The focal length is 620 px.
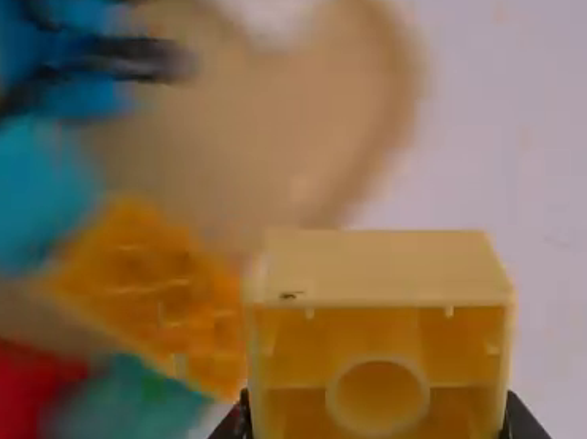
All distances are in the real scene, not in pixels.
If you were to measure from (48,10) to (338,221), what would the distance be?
0.105 meters

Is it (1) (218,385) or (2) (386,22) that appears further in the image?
(2) (386,22)

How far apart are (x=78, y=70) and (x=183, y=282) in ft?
0.205

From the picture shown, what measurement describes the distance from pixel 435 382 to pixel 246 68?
144 millimetres

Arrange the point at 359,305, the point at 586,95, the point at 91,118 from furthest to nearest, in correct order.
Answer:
the point at 586,95, the point at 91,118, the point at 359,305

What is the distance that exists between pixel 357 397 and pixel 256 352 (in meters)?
0.015

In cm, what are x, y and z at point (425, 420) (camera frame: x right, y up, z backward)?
(1.8, -2.7, -8.2)

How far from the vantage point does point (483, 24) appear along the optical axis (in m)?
0.224

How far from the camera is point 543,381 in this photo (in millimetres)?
231

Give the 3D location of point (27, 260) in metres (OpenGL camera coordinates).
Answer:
(-0.069, -0.011, -0.168)

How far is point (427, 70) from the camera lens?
0.718ft

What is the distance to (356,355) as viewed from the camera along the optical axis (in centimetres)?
8.0

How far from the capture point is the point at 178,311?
175 mm

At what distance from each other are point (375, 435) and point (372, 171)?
5.47 inches

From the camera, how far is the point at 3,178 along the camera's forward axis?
157 millimetres

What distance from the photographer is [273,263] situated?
0.292ft

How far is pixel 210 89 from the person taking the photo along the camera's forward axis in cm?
19.8

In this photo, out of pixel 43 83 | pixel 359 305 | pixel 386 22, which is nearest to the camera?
pixel 359 305

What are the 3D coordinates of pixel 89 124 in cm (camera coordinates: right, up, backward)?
(-6.0, 2.8, -19.0)

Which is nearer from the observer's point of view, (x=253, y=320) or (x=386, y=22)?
(x=253, y=320)

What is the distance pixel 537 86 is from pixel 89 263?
0.172 meters

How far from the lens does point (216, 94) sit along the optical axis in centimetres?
19.8

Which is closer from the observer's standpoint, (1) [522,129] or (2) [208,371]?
(2) [208,371]
